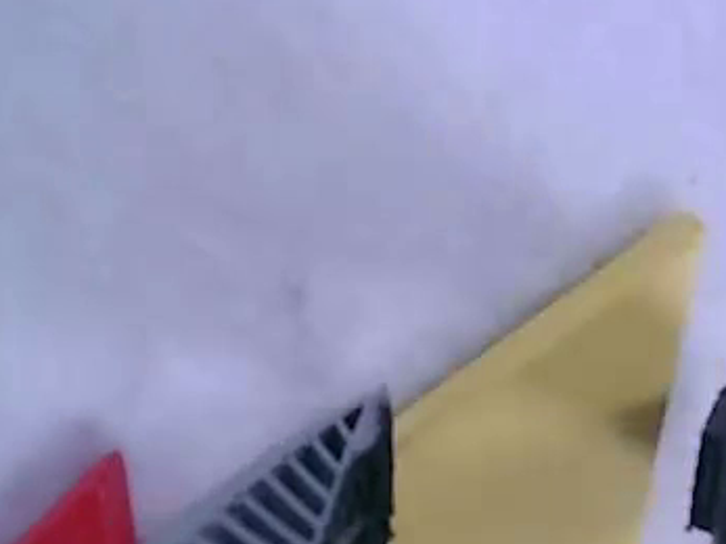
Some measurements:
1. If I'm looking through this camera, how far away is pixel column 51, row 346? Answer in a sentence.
In this image, the depth of pixel column 51, row 346 is roughly 0.131 metres.
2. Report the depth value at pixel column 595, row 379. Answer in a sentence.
Looking through the camera, pixel column 595, row 379 is about 0.118 metres away.
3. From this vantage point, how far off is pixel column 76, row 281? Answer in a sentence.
In this image, the depth of pixel column 76, row 281 is roughly 0.127 metres.
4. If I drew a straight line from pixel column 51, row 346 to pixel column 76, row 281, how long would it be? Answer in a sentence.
distance from pixel column 51, row 346 to pixel column 76, row 281 is roughly 0.011 metres
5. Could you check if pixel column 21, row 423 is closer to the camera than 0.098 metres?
no
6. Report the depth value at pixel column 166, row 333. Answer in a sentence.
Measured from the camera, pixel column 166, row 333 is 0.129 metres away.
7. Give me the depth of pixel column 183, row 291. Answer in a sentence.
From the viewpoint of this photo, pixel column 183, row 291 is 0.126 metres away.
